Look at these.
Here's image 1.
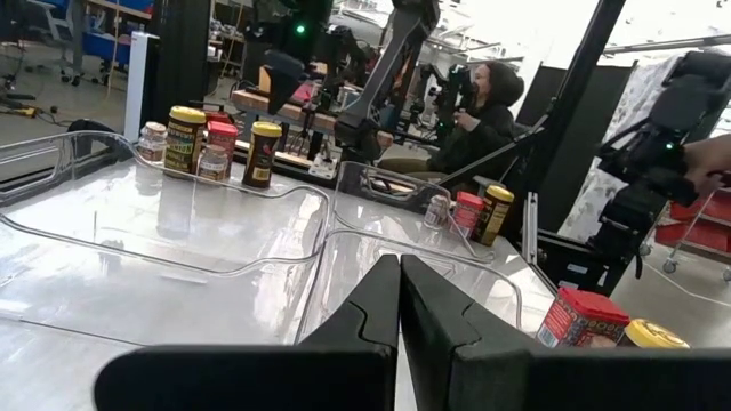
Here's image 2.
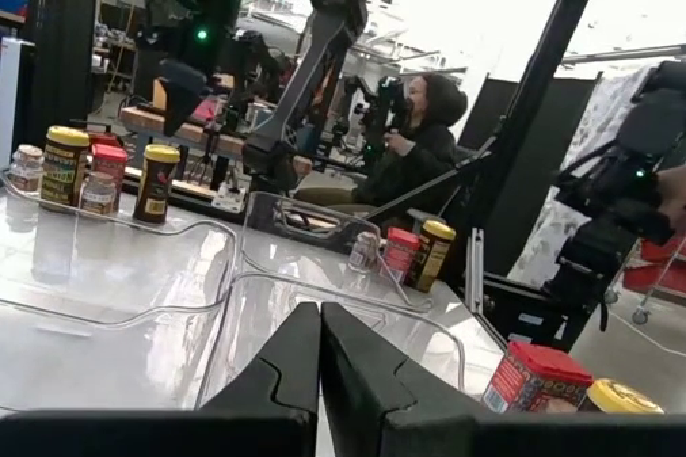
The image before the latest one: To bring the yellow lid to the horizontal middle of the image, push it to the left.
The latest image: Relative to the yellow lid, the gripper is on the left.
